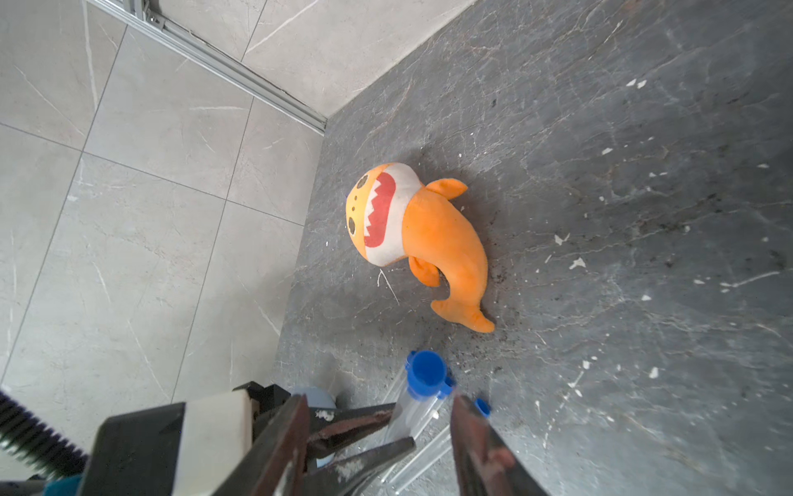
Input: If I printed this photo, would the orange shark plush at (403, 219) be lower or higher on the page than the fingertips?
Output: In the photo, the orange shark plush at (403, 219) appears higher than the fingertips.
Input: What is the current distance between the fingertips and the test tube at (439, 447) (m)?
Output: That's about 0.241 metres.
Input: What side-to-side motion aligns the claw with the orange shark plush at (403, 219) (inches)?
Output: From here, 0.8 inches right.
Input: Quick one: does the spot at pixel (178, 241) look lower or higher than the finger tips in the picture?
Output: In the picture, the spot at pixel (178, 241) appears higher than the finger tips.
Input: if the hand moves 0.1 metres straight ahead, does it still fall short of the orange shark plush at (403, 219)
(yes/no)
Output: Yes
